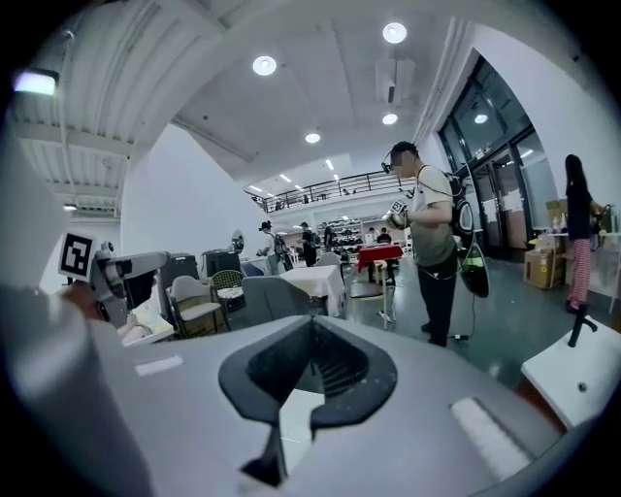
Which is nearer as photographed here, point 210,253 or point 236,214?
point 210,253

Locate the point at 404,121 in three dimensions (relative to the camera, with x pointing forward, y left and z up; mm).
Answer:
(4038, -3378, 4620)

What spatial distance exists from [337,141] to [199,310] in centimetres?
698.9

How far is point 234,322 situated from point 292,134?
6520 mm

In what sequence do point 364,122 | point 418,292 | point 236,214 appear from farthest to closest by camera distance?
1. point 364,122
2. point 236,214
3. point 418,292

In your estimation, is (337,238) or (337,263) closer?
(337,263)

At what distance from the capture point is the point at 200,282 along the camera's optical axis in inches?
57.70

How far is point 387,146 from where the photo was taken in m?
5.443

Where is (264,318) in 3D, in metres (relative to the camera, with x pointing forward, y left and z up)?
(0.846, 0.318, -0.475)

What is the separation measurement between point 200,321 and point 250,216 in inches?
125.17

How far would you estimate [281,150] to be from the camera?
5.995 metres

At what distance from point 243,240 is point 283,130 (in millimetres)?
4640

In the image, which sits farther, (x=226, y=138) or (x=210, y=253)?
(x=226, y=138)

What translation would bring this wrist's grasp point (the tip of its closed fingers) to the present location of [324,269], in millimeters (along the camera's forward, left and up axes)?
(1597, -125, -243)

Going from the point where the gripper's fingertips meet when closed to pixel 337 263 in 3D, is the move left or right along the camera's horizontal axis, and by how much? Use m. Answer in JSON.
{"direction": "right", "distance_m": 0.365}

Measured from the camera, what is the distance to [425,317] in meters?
1.324

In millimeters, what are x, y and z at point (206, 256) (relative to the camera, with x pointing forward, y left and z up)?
(2156, 1840, -213)

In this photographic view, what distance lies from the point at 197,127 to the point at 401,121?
787.6 cm

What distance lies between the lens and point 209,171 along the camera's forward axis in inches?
107.10

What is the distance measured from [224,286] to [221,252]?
0.611m

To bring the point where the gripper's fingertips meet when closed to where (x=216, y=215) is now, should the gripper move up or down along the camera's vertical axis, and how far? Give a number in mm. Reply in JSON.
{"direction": "up", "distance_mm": 685}

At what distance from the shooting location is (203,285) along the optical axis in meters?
1.469

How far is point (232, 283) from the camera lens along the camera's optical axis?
2127 millimetres

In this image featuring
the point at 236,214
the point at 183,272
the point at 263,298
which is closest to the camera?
the point at 263,298

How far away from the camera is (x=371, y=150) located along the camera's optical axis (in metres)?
5.631

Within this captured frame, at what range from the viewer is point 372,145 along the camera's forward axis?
550.2 cm

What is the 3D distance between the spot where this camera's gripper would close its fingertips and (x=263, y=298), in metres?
0.814
